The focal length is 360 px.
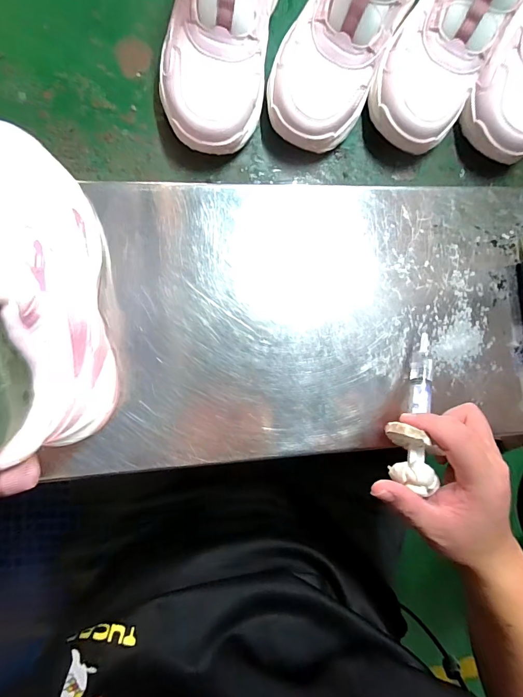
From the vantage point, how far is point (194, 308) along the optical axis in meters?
0.304

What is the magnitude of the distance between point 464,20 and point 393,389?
31.0 centimetres

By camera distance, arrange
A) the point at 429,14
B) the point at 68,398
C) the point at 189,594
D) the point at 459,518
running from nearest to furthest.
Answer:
the point at 68,398 → the point at 459,518 → the point at 189,594 → the point at 429,14

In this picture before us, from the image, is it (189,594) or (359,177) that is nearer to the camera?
(189,594)

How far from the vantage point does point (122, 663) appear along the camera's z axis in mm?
240

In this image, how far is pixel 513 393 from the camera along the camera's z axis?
1.169ft

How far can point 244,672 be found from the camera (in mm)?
239

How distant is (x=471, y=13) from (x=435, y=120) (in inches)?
2.94

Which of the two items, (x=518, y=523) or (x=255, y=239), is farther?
(x=518, y=523)

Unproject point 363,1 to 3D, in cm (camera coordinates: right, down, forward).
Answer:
(7.8, -26.4, 27.5)

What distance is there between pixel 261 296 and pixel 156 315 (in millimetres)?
89

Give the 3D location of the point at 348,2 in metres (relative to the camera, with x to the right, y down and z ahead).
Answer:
(0.067, -0.267, 0.280)

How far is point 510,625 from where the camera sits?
0.271 meters

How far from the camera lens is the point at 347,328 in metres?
0.323

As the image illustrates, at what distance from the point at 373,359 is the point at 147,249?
217 millimetres

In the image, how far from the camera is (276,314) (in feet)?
1.030

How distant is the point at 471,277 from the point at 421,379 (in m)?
0.123

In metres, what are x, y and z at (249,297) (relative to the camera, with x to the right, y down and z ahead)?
(-0.010, -0.044, 0.311)

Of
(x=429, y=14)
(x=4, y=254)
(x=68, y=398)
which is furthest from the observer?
(x=429, y=14)

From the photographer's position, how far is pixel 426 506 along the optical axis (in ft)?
0.827

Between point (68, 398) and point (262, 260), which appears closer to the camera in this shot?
point (68, 398)

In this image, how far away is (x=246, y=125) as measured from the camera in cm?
32.0

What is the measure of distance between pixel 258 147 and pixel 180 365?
0.721ft
